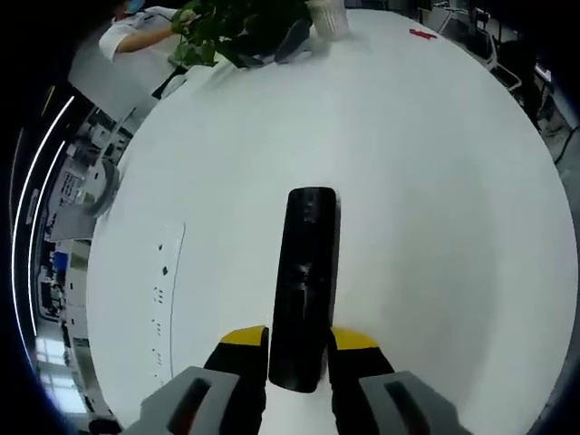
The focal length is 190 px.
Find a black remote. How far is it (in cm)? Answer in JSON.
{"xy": [301, 322], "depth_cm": 10.7}
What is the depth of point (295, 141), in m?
0.190
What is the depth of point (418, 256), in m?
0.126
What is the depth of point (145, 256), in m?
0.215
